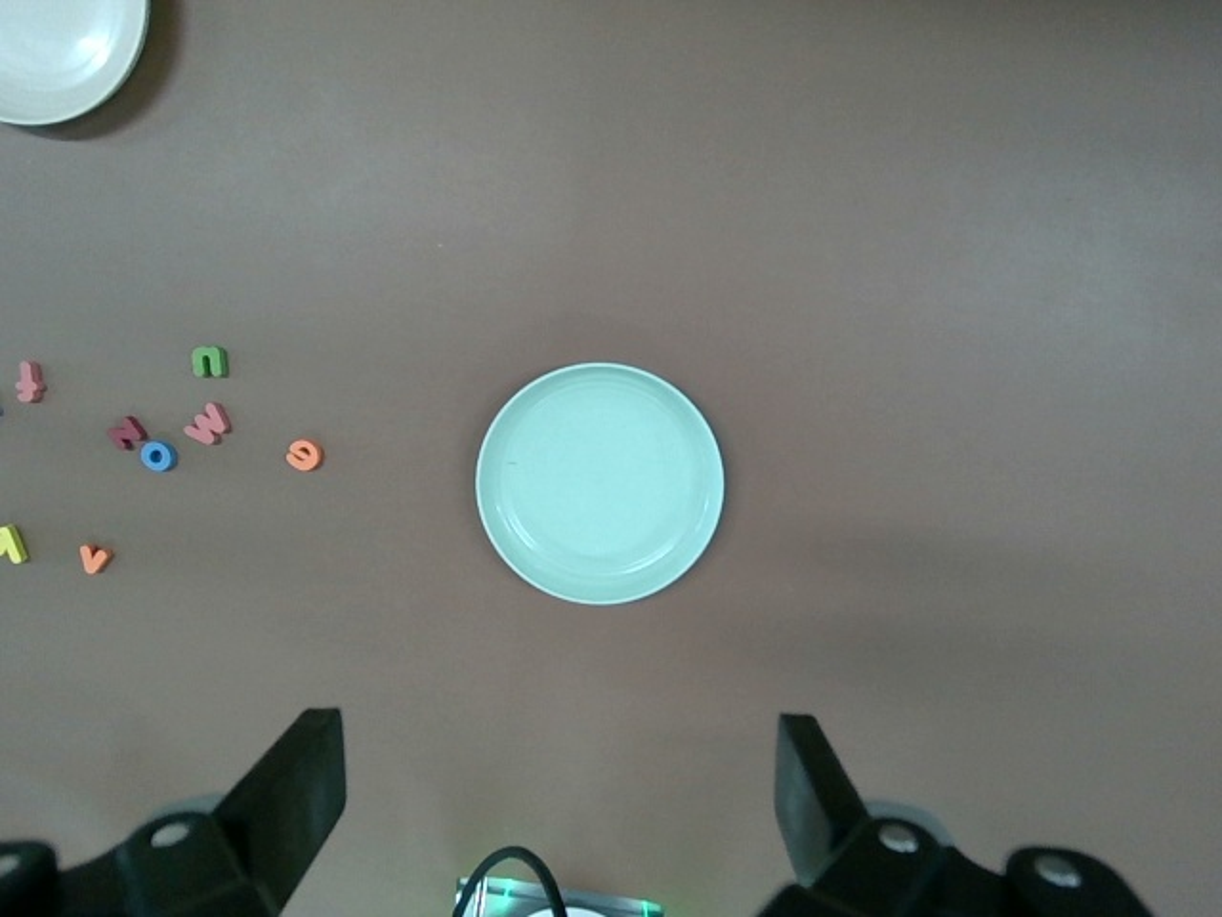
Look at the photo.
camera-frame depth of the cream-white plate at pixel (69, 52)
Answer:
roughly 0.555 metres
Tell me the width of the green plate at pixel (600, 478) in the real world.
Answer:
roughly 0.199 metres
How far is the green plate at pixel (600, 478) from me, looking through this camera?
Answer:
roughly 0.613 metres
